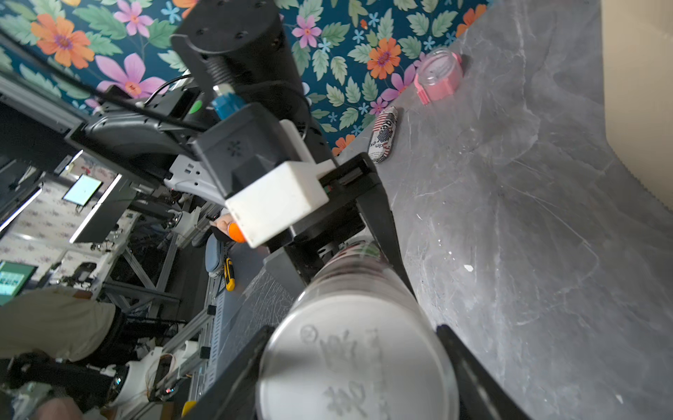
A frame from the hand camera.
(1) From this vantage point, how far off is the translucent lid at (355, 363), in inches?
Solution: 2.8 inches.
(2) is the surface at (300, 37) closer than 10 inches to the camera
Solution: No.
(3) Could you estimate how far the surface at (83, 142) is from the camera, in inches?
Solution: 10.9 inches.
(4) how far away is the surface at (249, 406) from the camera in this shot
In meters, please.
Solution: 0.077 meters.
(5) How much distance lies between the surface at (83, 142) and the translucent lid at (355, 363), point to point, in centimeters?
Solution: 39.3 centimeters.
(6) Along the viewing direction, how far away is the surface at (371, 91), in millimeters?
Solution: 714 millimeters.
